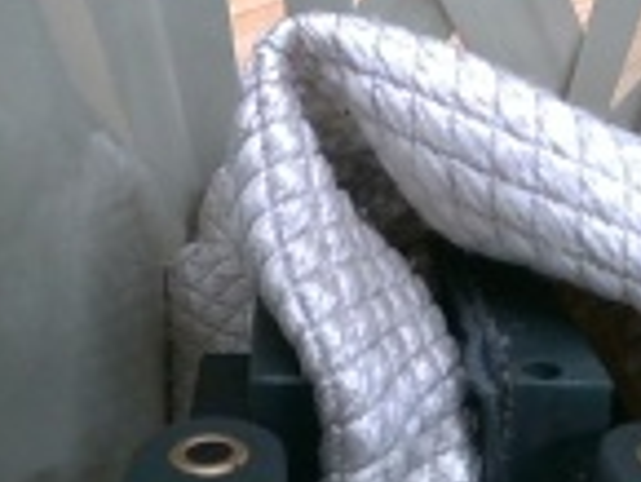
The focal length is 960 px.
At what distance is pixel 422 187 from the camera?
9.1cm

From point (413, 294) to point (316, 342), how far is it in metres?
0.014

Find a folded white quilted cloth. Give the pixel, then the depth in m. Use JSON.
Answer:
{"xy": [395, 386], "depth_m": 0.084}

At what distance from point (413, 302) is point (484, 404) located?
12 millimetres

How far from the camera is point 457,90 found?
0.290ft

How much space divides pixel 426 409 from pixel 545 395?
0.037ft

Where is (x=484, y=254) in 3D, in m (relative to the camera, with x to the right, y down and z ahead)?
(0.017, 0.001, 0.100)

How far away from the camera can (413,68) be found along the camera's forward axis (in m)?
0.089

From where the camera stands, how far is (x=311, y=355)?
8.2 cm

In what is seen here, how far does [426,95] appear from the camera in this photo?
0.088 m

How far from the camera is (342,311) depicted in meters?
0.085

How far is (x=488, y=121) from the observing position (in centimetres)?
8.8

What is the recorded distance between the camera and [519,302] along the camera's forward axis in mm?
91

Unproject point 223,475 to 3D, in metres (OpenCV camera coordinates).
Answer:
(-0.007, 0.018, 0.071)
